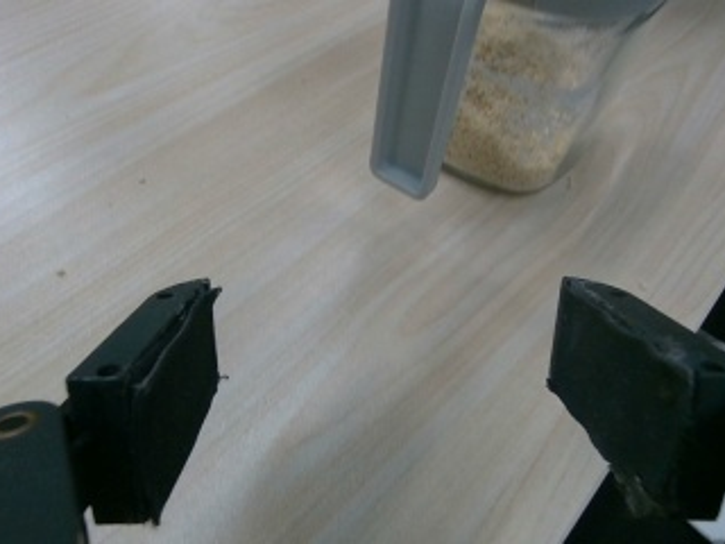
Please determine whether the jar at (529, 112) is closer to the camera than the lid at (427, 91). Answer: No
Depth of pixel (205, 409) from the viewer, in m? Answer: 0.090
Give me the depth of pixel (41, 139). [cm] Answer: 18.8
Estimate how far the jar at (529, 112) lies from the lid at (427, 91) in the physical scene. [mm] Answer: 44
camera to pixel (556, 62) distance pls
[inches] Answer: 5.6
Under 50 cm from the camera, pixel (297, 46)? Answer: Yes
